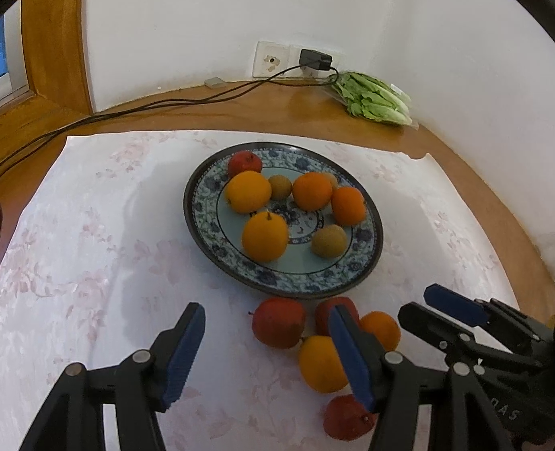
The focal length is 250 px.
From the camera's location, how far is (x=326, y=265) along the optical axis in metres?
0.19

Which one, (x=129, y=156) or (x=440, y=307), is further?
(x=129, y=156)

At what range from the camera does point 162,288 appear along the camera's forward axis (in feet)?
0.50

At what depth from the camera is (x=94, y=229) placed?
0.17m

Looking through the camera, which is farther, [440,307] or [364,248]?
[364,248]

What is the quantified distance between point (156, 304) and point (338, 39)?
69.9 centimetres

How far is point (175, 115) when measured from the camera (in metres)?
0.33

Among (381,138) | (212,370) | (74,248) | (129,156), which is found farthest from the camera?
(381,138)

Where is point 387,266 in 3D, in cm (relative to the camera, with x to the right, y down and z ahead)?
(10.3, 3.7, 21.1)

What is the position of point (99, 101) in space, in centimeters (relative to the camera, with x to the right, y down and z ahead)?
(-29.6, -22.1, 29.8)

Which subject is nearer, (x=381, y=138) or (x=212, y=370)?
(x=212, y=370)

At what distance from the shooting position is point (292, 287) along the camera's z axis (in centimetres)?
16.5

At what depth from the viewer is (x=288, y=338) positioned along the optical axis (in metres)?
0.13

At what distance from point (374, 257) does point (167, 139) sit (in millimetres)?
268

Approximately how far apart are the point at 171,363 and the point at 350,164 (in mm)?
303

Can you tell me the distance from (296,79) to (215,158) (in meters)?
0.44

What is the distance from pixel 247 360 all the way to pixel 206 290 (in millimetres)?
56

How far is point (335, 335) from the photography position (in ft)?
0.34

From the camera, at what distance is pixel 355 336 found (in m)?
0.09

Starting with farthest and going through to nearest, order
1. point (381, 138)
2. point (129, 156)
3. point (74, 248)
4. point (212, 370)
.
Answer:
point (381, 138)
point (129, 156)
point (74, 248)
point (212, 370)

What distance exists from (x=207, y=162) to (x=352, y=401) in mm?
221

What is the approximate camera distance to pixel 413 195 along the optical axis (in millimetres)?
297

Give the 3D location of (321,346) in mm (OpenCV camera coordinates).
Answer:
(27, 70, 129)
